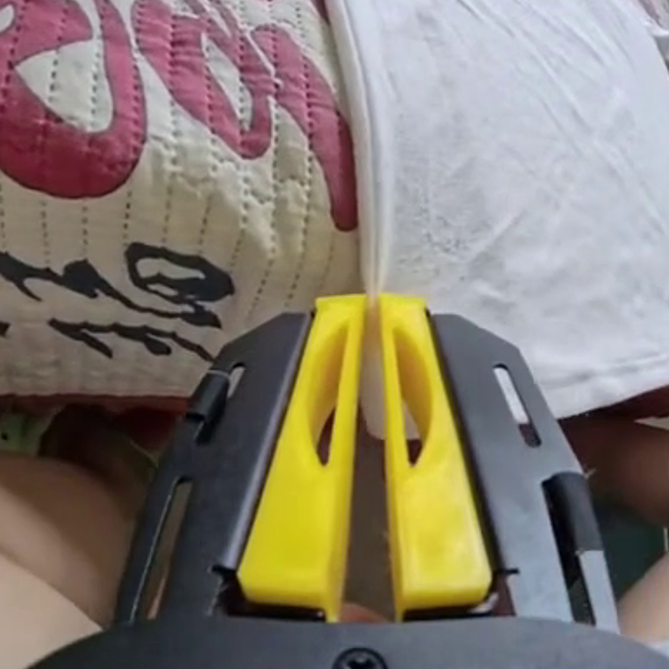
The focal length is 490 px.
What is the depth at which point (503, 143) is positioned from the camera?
11.51 inches

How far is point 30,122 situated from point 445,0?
30.4 centimetres

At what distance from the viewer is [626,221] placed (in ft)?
1.205

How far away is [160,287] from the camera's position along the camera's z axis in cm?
22.6

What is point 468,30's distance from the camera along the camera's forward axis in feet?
1.009

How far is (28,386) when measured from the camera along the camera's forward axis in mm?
308

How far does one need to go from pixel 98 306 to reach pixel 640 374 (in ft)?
1.181

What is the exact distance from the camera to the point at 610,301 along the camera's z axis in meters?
0.320

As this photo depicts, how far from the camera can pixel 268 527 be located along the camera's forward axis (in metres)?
0.072

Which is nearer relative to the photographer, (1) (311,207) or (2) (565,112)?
(1) (311,207)

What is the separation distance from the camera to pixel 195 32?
0.655 ft

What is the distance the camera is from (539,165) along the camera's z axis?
0.309 metres

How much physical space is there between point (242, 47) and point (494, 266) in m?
0.178

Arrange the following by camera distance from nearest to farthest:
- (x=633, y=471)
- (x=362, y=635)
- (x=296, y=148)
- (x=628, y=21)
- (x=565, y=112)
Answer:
(x=362, y=635) < (x=296, y=148) < (x=565, y=112) < (x=628, y=21) < (x=633, y=471)

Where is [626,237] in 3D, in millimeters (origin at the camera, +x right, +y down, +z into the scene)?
(245, -78, 359)

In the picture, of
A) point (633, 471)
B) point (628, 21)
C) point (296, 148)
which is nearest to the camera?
point (296, 148)

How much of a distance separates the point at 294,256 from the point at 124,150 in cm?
9.4

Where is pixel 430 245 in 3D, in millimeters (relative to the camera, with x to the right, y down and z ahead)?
(51, -46, 251)

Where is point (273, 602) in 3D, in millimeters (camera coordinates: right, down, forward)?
(-9, 39, 65)

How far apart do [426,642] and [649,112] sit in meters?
0.641

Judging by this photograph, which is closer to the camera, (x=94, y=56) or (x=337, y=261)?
(x=94, y=56)

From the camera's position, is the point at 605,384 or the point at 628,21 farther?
the point at 628,21

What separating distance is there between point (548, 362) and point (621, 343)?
0.099 metres
